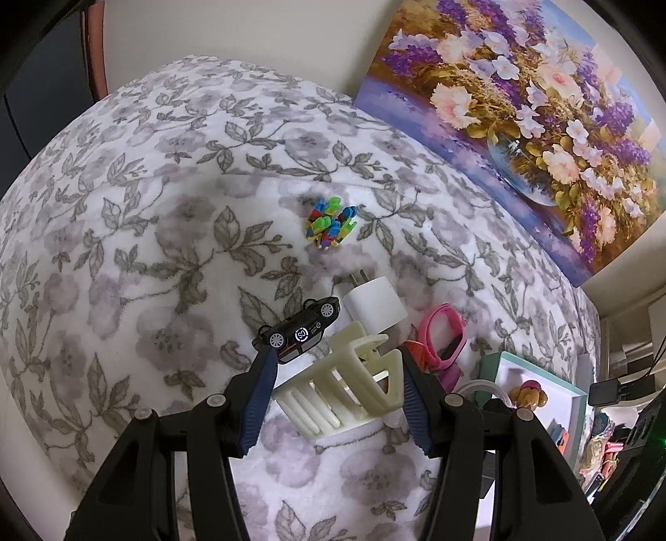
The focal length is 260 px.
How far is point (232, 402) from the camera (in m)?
0.073
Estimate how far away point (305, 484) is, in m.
0.160
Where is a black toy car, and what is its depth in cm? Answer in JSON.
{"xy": [302, 329], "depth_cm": 18.1}
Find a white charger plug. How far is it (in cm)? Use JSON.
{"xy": [377, 304], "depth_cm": 20.7}
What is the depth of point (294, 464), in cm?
16.5
